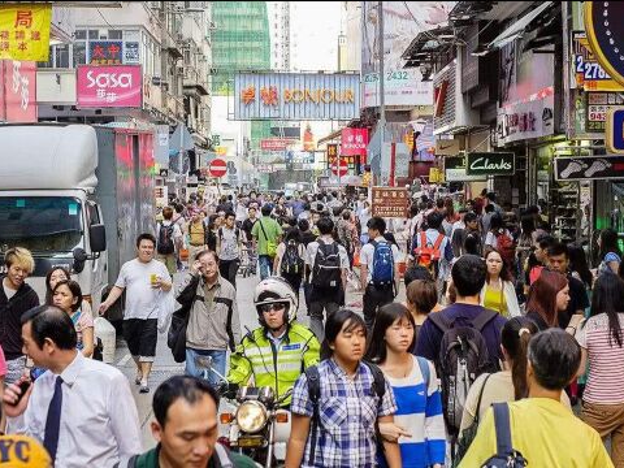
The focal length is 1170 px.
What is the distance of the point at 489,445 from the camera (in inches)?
177

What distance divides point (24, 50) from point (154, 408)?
8.21 m

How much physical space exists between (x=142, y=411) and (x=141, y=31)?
36829 mm

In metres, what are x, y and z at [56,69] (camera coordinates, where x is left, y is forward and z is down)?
(9.52, 43.51, -6.13)

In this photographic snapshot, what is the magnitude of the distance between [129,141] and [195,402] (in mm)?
14327

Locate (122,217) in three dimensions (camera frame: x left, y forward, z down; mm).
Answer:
(2803, 17306, -241)

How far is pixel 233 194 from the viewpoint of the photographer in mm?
58898

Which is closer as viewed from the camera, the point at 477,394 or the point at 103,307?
the point at 477,394

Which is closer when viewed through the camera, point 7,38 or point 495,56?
point 7,38

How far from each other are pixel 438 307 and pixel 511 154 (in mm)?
17130

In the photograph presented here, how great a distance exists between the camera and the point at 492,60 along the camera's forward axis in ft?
88.0

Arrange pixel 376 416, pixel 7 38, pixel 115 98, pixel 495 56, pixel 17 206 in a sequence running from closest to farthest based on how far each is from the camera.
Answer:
pixel 376 416, pixel 7 38, pixel 17 206, pixel 495 56, pixel 115 98

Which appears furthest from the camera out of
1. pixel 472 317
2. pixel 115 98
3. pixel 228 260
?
pixel 115 98

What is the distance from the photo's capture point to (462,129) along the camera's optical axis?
32.4 meters

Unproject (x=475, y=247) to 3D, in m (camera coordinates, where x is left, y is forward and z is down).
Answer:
(-1.63, 11.64, 0.14)

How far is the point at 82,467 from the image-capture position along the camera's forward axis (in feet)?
17.2

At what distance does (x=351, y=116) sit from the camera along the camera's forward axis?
5391 cm

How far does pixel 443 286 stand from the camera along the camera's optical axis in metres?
16.7

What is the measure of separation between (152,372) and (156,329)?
63.5 inches

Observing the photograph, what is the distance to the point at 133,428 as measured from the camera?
532cm

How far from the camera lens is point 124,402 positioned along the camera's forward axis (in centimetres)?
531

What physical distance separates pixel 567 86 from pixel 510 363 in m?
10.6

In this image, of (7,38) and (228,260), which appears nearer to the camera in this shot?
(7,38)
